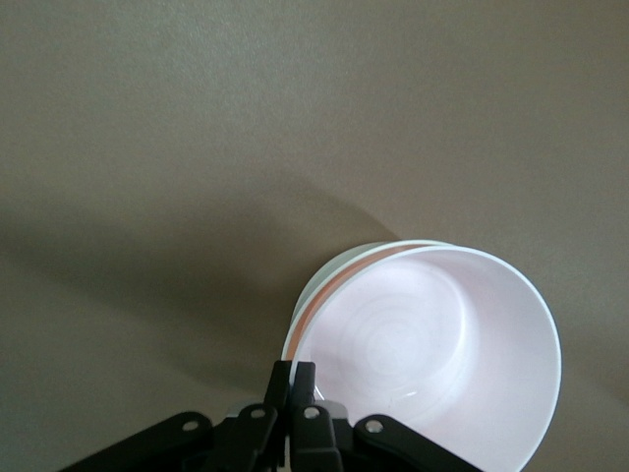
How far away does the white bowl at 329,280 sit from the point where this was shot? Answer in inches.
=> 6.6
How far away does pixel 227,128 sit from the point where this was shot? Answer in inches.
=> 6.9
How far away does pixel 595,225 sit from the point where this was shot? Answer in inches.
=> 9.0
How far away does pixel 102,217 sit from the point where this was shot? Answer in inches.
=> 6.9
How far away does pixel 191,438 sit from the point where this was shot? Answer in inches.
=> 4.1
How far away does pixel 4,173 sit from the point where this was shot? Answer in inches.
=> 6.4
